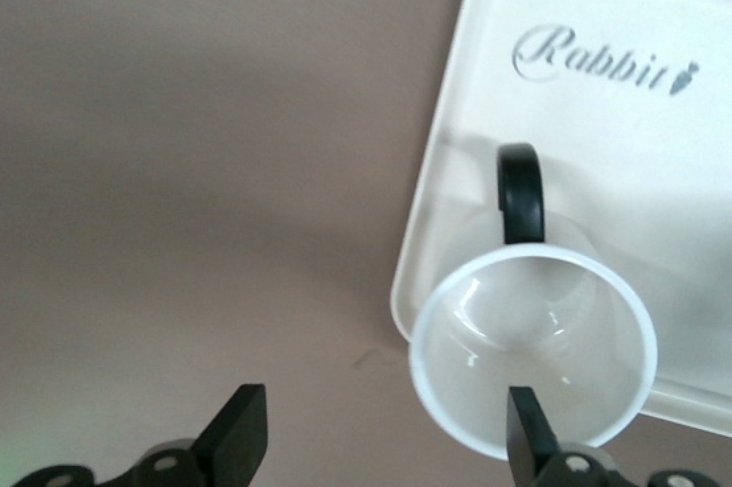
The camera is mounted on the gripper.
Point to the cup, then give the depth in millimetres.
x=533, y=350, 280 mm
